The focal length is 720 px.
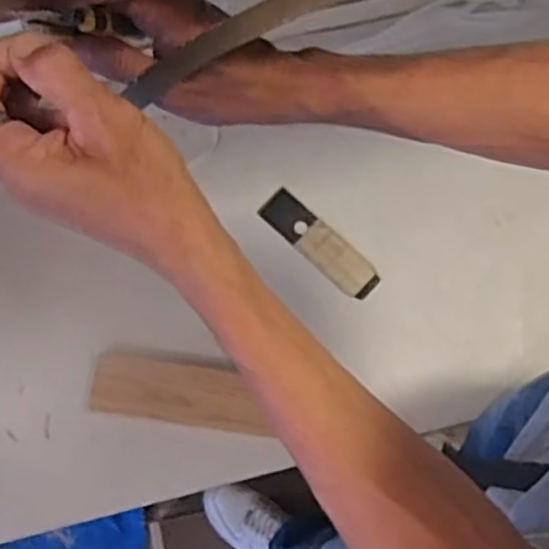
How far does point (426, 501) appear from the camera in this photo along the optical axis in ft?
1.088

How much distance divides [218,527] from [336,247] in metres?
0.609

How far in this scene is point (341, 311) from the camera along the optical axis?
92.0cm

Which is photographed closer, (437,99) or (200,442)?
(437,99)

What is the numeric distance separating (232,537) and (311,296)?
570mm

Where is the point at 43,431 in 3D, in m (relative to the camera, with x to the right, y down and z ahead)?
(-0.277, 0.188, 0.842)

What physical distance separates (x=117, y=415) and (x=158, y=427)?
0.052 metres

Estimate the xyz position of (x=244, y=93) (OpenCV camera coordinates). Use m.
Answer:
(-0.017, -0.102, 0.422)

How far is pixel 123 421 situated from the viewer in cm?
86.2

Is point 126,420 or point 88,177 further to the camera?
point 126,420

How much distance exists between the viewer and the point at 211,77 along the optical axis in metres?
0.413

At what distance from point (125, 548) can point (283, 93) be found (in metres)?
1.491

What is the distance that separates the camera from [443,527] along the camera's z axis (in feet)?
1.079

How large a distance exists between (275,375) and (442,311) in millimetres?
651

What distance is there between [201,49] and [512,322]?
2.252ft

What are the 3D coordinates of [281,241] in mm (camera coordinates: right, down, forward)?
(9, -42, 945)

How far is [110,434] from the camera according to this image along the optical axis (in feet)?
2.813

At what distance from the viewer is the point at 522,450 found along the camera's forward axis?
0.562 m

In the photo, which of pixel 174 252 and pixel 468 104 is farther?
pixel 468 104

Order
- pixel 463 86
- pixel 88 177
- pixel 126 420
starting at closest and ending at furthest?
1. pixel 88 177
2. pixel 463 86
3. pixel 126 420

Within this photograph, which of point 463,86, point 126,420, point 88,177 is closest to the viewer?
point 88,177

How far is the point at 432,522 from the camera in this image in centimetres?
32.7

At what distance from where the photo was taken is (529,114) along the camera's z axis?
1.356 feet
